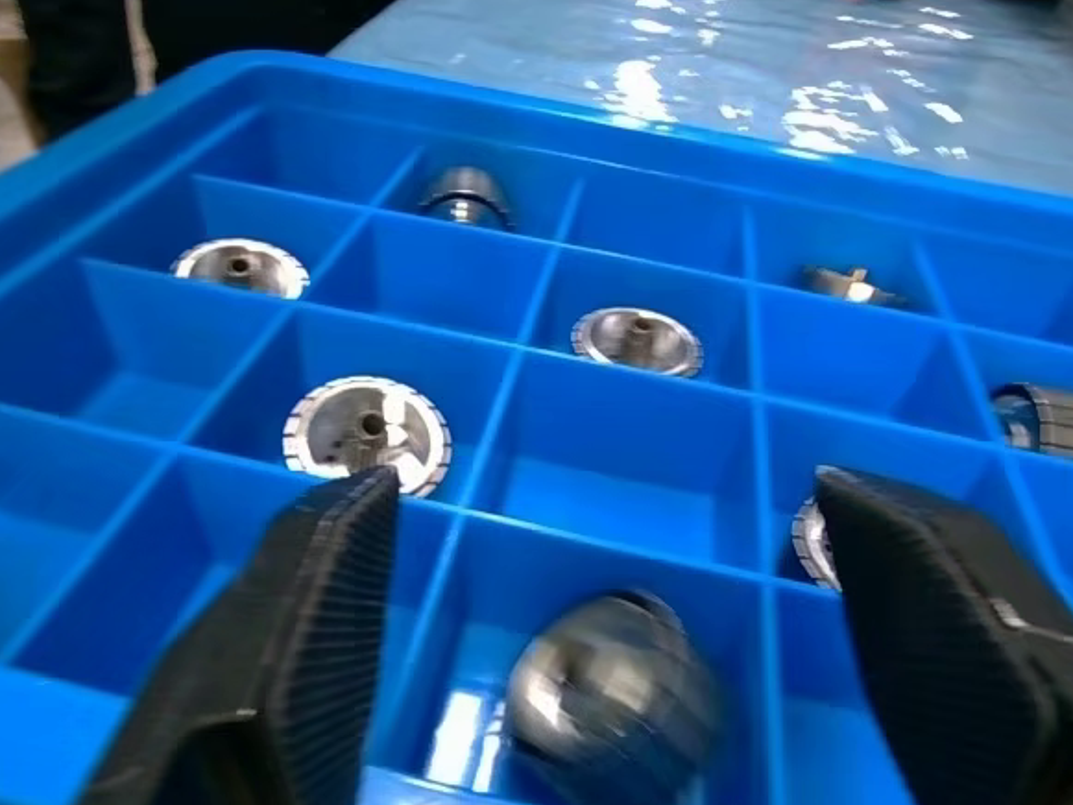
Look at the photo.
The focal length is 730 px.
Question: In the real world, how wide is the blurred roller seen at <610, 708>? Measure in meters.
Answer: I'd say 0.03 meters.

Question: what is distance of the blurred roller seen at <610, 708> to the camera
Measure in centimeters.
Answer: About 11 centimeters.

